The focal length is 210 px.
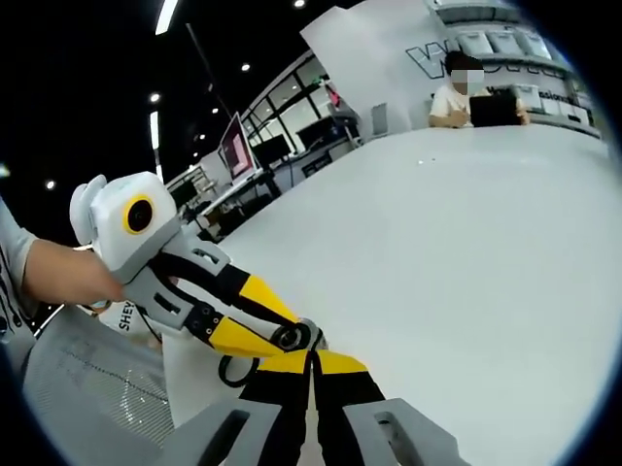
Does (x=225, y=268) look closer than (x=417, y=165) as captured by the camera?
Yes

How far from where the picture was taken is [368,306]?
153 millimetres

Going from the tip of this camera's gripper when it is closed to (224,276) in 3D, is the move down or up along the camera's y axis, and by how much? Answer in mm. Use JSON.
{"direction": "up", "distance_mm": 42}

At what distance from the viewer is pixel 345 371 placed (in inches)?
3.12

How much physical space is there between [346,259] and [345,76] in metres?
1.984

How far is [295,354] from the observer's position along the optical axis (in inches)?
3.71

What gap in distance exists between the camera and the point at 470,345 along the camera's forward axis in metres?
0.086

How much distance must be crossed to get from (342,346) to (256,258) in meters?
0.235

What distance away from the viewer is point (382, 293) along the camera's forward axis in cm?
15.7

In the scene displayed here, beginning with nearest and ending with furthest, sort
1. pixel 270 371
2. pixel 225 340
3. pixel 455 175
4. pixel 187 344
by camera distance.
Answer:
1. pixel 270 371
2. pixel 225 340
3. pixel 187 344
4. pixel 455 175

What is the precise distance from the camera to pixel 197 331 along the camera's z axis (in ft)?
0.365

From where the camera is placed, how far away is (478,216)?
0.531 ft

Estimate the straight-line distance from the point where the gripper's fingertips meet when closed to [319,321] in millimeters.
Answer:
39

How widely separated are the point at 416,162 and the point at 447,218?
0.241 meters

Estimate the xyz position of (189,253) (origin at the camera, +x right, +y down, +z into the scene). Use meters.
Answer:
(-0.094, 0.003, 0.137)

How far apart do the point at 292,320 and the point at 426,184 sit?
0.883 feet

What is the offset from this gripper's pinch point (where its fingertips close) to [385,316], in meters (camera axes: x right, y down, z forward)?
(0.049, -0.013, 0.013)

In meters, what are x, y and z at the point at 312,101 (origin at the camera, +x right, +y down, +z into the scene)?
(-0.006, -2.118, 2.403)

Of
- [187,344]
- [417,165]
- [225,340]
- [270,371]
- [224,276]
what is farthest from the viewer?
[417,165]

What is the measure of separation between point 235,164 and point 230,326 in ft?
2.241

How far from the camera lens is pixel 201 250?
14.5 centimetres

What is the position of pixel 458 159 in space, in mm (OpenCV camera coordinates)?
(269, -167, 287)

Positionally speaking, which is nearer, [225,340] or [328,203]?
[225,340]

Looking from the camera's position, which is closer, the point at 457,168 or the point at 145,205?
the point at 145,205

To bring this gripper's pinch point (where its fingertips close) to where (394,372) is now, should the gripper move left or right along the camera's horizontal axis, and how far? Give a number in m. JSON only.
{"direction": "right", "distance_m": 0.045}

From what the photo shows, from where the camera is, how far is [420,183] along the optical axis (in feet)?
0.909
